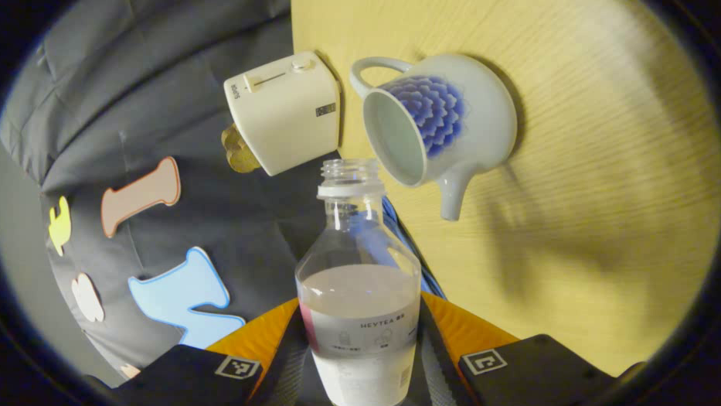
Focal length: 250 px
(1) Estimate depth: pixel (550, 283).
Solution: about 12.6 cm
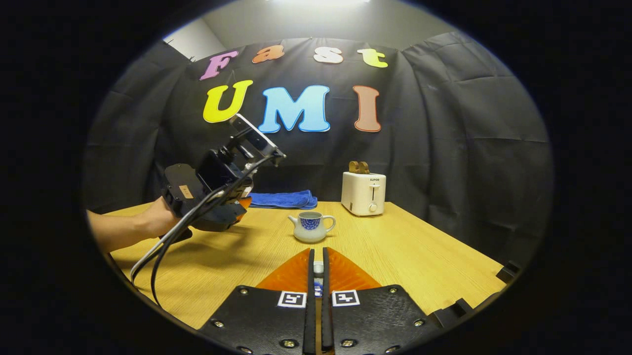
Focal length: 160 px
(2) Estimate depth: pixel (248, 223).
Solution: about 44.3 cm
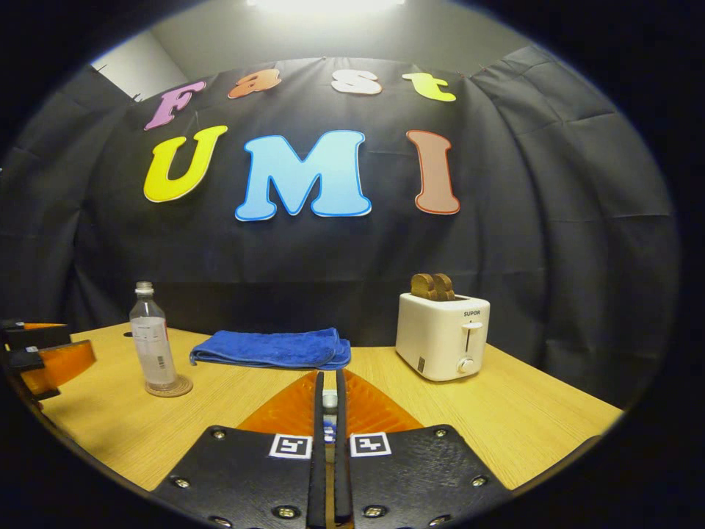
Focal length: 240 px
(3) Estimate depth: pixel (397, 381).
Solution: about 38.8 cm
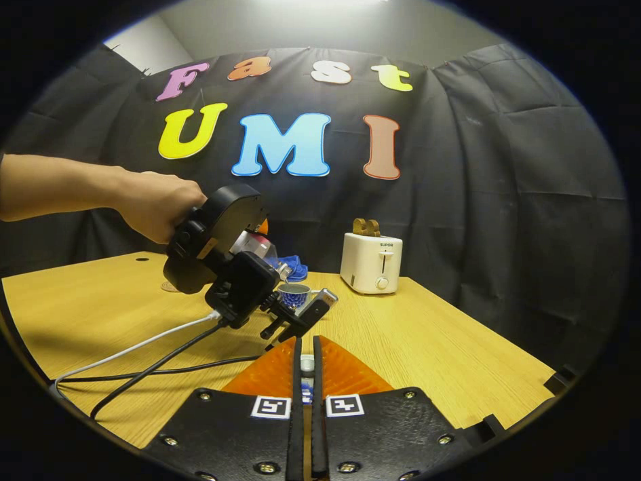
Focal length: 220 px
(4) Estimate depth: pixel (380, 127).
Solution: about 74.6 cm
